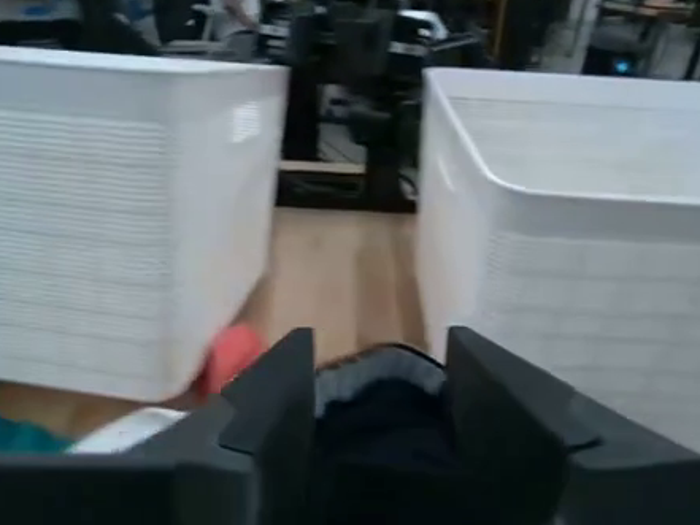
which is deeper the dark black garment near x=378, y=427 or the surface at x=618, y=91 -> My answer is the surface at x=618, y=91.
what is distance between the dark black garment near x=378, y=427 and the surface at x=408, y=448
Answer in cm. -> Roughly 1.7 centimetres in a straight line.
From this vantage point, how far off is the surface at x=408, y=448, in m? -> That's 0.227 metres.
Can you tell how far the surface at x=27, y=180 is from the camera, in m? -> Somewhere near 0.292 metres.
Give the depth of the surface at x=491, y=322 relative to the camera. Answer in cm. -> Looks like 31.3 centimetres.
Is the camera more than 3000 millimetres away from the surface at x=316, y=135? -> No
